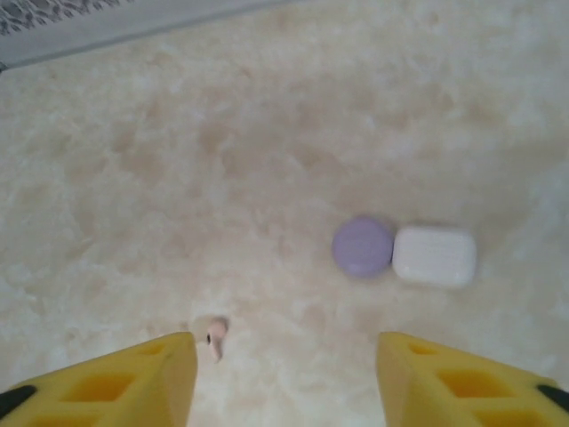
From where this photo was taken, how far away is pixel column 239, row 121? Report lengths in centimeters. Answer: 40.6 centimeters.
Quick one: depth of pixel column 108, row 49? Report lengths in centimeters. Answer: 56.0 centimeters.
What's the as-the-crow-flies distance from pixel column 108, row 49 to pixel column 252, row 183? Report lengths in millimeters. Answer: 398 millimeters.
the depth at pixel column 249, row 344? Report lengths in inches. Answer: 11.6 inches.
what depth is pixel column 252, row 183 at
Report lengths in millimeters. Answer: 364 millimeters.
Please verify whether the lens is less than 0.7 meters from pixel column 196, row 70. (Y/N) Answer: Y.
